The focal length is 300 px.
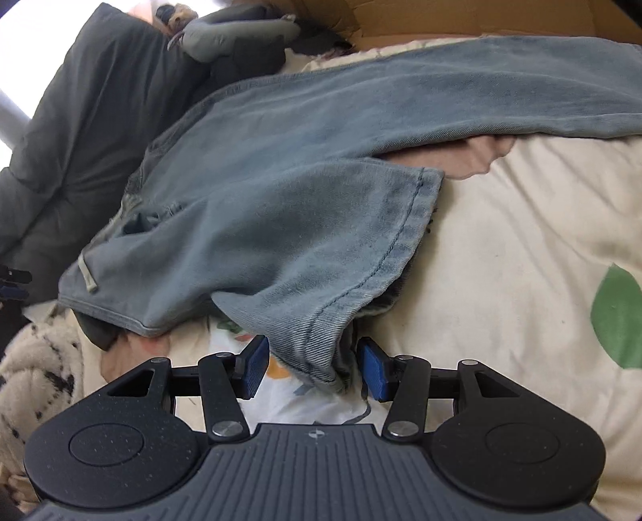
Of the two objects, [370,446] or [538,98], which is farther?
[538,98]

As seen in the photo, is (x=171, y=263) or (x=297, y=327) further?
(x=171, y=263)

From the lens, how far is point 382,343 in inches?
6.73

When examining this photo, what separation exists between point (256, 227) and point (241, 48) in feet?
1.482

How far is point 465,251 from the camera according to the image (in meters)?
0.174

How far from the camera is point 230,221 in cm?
23.5

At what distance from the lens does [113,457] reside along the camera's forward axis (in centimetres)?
3.9

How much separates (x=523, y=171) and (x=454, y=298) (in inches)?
4.47

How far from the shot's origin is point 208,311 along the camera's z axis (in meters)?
0.249

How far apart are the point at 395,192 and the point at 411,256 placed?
0.181 ft

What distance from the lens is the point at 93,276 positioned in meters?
0.310

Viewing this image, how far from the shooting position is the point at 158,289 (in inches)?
10.79

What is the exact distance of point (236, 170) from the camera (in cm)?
35.1

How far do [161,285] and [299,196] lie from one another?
0.168 meters

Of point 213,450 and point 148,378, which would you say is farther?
point 148,378

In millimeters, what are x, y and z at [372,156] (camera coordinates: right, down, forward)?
(50, -106, 255)

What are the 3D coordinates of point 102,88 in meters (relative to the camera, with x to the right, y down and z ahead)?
(-0.467, -0.404, 0.434)

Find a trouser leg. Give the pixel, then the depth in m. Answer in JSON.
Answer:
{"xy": [305, 225], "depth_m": 0.225}
